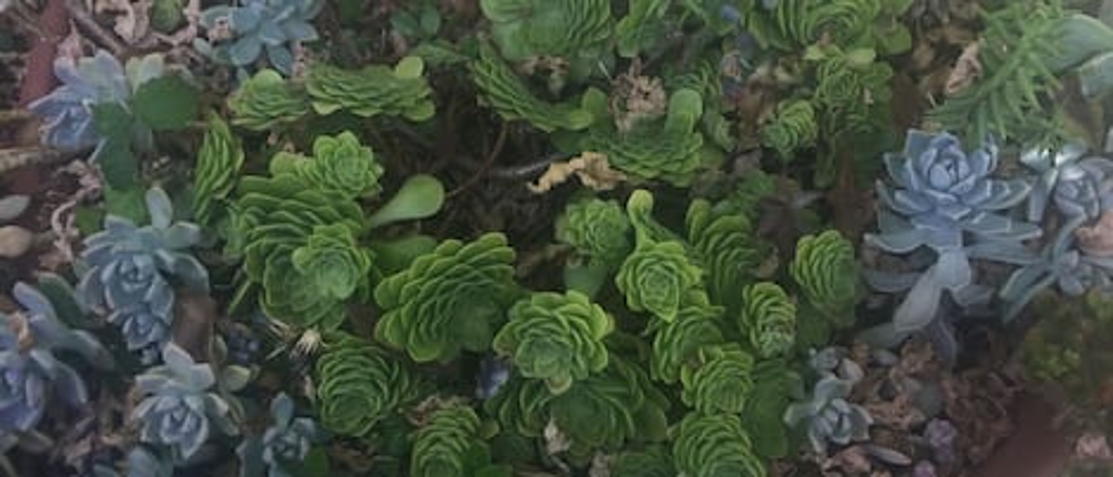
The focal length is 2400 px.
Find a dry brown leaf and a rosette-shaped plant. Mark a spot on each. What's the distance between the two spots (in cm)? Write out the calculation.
Dry brown leaf: pixel (582, 172), depth ≈ 95.9 cm
Rosette-shaped plant: pixel (945, 219), depth ≈ 96.2 cm
Offset in the image plane ≈ 14.7 cm
Depth offset = 96.2 - 95.9 = 0.3 cm
Distance = √(offset in the image plane² + depth offset²) = √(14.7² + 0.3²) = 14.7 cm
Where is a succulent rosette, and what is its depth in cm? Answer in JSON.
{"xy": [556, 338], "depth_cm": 91.9}
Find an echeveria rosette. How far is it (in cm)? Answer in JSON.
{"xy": [449, 300], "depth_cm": 93.3}
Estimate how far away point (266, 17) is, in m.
0.979
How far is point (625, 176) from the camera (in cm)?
95.7
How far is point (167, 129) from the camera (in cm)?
97.7
